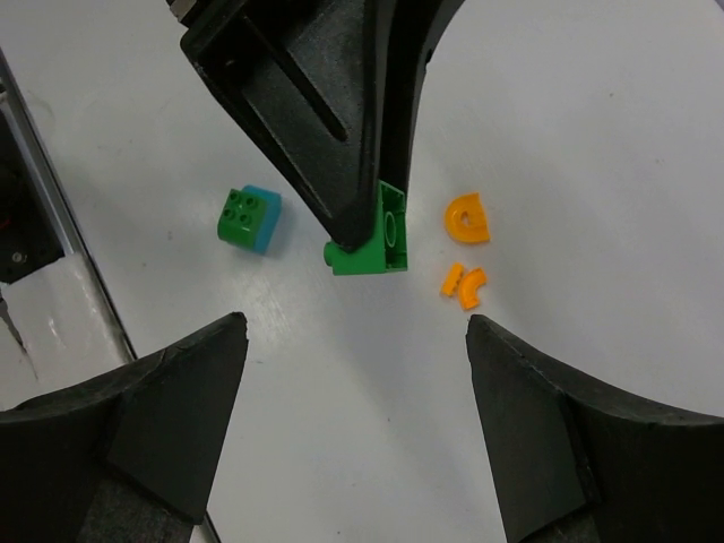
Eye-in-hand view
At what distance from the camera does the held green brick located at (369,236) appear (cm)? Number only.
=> 14.9
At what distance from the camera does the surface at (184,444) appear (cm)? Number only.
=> 10.2
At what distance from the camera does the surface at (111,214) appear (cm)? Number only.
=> 47.4
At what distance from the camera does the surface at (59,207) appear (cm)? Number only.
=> 47.7
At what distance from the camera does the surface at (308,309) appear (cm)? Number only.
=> 44.2
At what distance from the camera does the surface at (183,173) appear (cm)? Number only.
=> 47.4
